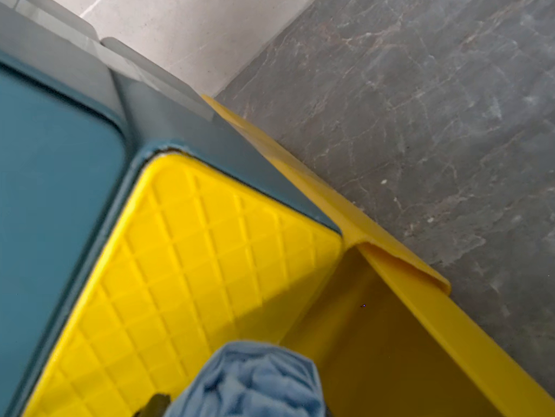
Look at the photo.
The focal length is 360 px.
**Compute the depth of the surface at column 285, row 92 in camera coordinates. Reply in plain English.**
Along the camera's viewing axis, the surface at column 285, row 92 is 325 mm out.

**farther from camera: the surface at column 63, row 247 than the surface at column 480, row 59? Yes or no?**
No.

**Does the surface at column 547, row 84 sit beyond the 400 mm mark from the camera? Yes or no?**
No.

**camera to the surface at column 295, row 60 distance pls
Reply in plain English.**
The surface at column 295, row 60 lies at roughly 329 mm from the camera.

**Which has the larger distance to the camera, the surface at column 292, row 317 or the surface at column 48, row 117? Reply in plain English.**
Of the pair the surface at column 292, row 317 and the surface at column 48, row 117, the one farther out is the surface at column 292, row 317.

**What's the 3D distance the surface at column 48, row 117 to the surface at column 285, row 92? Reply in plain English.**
The estimated distance from the surface at column 285, row 92 to the surface at column 48, row 117 is 276 mm.

